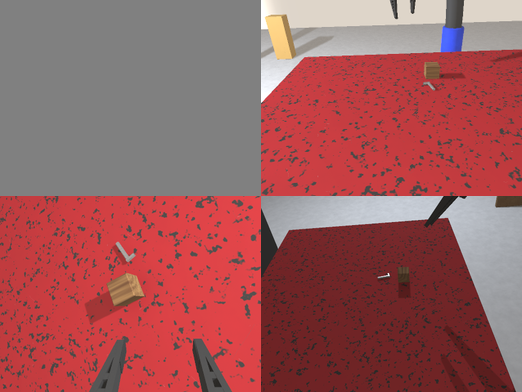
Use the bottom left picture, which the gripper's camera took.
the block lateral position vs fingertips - left by 4cm
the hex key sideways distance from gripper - left by 5cm
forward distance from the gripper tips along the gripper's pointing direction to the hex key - 18cm
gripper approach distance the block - 12cm
